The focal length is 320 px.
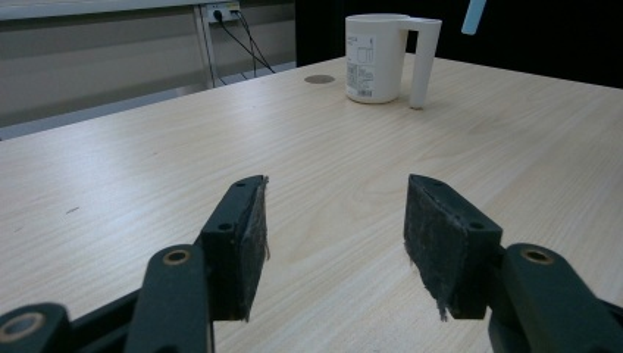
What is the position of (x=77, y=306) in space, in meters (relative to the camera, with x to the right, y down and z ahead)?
(-0.126, 0.070, 0.169)

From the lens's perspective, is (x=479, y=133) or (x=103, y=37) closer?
(x=479, y=133)

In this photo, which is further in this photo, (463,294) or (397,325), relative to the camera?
(397,325)

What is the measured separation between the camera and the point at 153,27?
4.329ft

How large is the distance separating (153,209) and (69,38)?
51.64 inches

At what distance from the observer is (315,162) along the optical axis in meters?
0.29

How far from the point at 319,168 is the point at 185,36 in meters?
1.42

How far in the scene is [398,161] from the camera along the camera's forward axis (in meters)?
0.29

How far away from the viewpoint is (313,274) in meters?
0.18

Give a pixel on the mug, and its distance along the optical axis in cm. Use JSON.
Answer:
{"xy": [375, 55], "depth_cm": 36.7}

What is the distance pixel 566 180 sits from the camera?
0.26 metres

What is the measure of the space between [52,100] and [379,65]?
4.453 feet

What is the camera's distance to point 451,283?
2.96 inches

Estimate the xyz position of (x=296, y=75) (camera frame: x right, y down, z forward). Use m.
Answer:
(-0.026, -0.167, 0.528)

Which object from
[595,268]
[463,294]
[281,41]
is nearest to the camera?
[463,294]

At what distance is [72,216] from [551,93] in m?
0.56

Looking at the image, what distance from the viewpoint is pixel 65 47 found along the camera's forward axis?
3.809 feet

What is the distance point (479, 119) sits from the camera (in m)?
0.36
